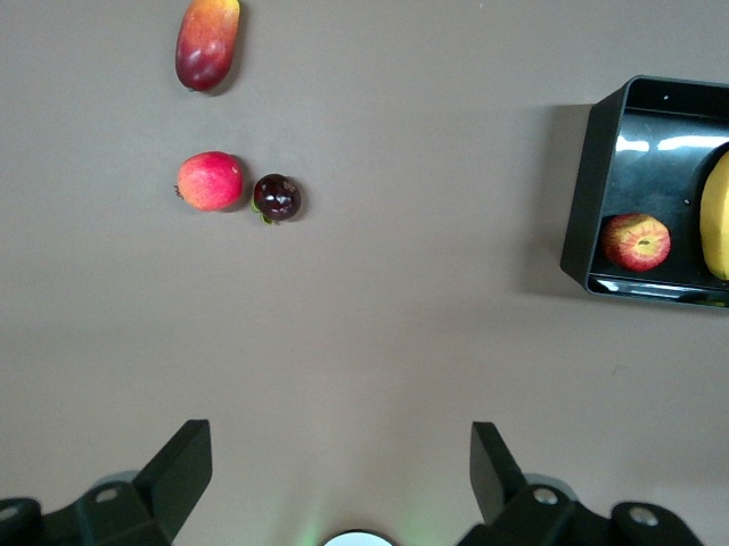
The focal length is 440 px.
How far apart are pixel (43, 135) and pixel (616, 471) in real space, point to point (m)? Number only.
0.962
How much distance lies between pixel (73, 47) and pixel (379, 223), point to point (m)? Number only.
0.467
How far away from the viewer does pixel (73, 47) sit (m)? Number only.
0.578
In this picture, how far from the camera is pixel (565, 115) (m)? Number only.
0.571
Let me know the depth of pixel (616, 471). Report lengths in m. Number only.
0.666
